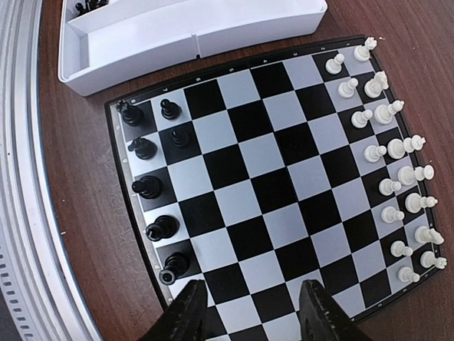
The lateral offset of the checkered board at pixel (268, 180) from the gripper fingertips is 14 millimeters right.
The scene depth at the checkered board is 216 millimeters.
